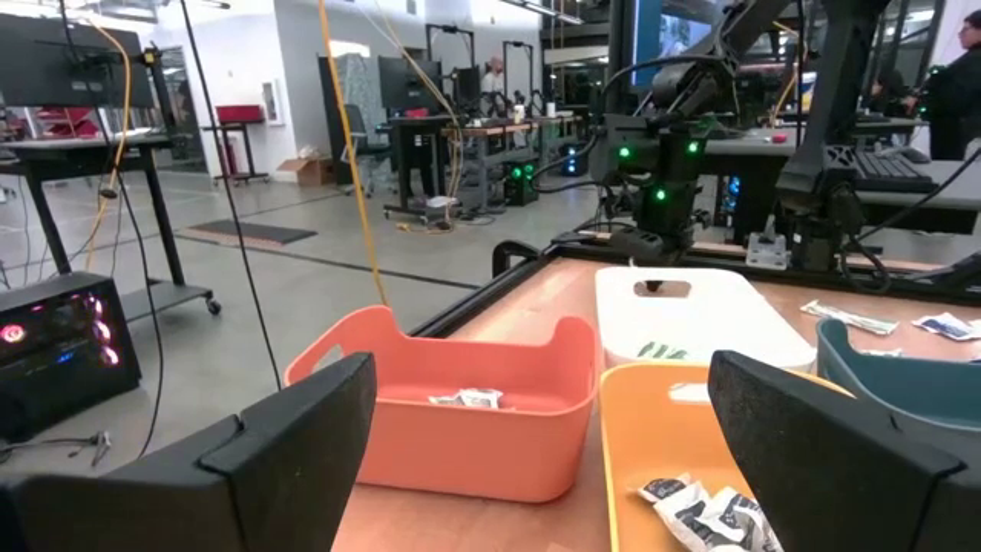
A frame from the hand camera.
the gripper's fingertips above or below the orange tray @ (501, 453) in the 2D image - Above.
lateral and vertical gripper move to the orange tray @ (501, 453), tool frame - 0.7 centimetres to the left, 13.3 centimetres down.
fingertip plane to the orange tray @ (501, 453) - 13.5 centimetres.
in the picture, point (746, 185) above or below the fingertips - Above.
